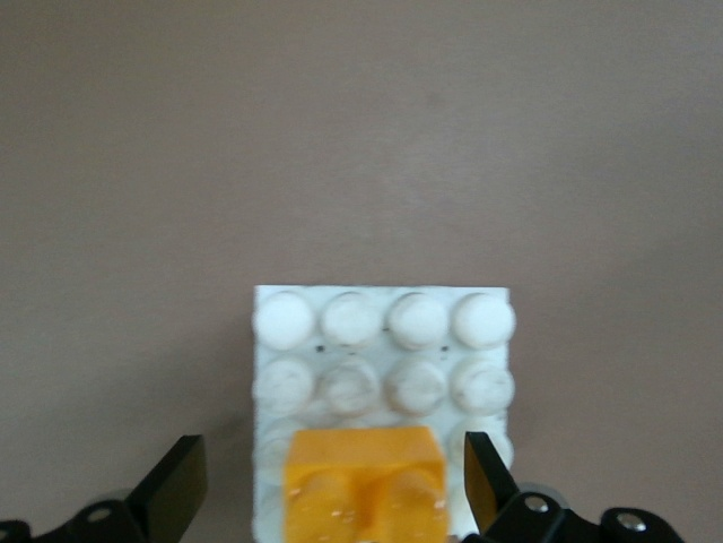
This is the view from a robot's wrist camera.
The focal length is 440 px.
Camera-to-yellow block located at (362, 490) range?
16.5 centimeters

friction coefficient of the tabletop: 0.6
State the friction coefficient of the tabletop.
0.6

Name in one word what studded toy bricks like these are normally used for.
Building

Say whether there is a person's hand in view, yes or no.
No, no hand is visible.

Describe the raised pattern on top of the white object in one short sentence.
It has rows of round raised studs.

